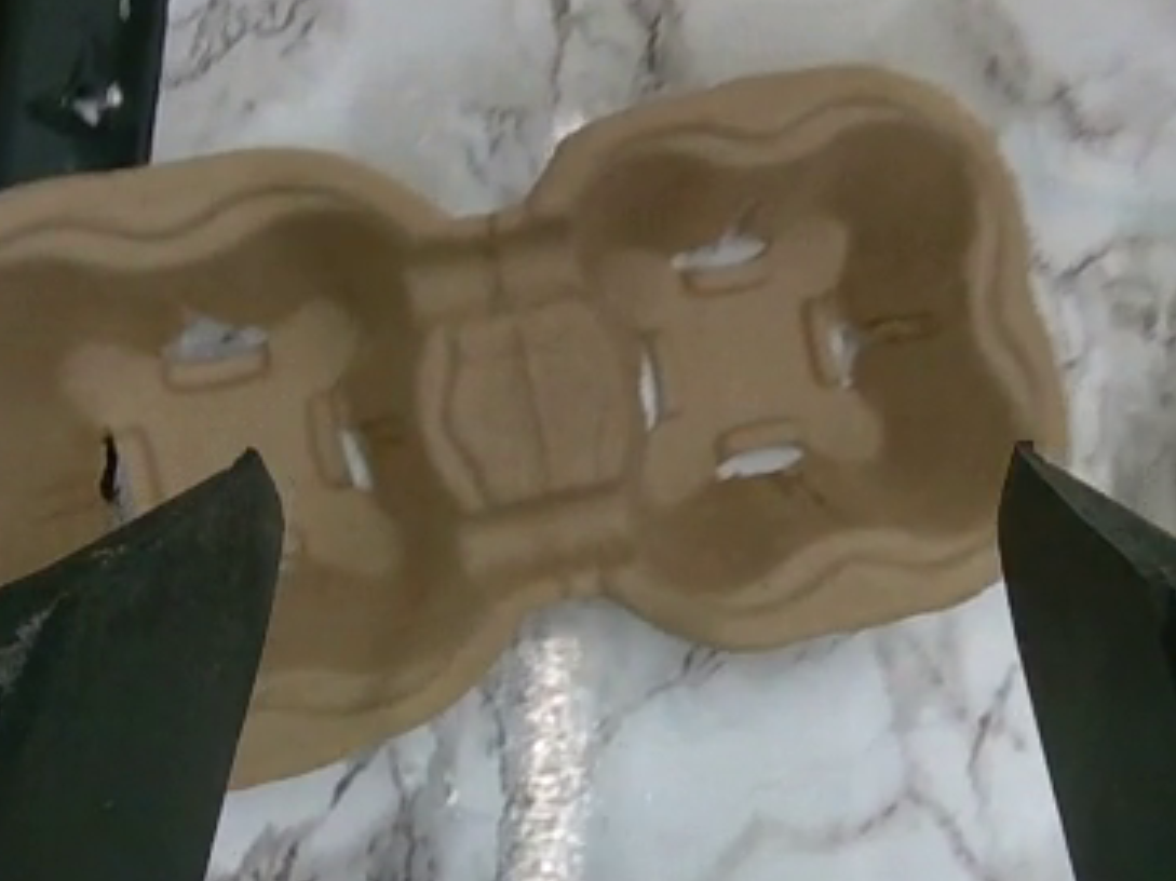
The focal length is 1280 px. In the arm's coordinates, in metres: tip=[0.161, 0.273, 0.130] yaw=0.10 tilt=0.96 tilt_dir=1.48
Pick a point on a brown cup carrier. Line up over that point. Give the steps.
Brown cup carrier: pixel (724, 387)
Where the gripper would land: (538, 470)
Gap right in the image ≈ 0.047 m
Gap up in the image ≈ 0.015 m
Image right, in the arm's axes = (cos(yaw), sin(yaw)) = (cos(0.10), sin(0.10)) = (0.995, 0.100)
Image up, in the arm's axes = (-sin(yaw), cos(yaw)) = (-0.100, 0.995)
Move = gap right · image right + gap up · image up = 0.047 · (0.995, 0.100) + 0.015 · (-0.100, 0.995) = (0.045, 0.020) m
New position = tip + move = (0.161, 0.273) + (0.045, 0.020) = (0.206, 0.293) m
Length of the move = √(0.045² + 0.020²) = 0.049 m
Lined up already (within 0.02 m)? 0.049 ≥ 0.02, so no
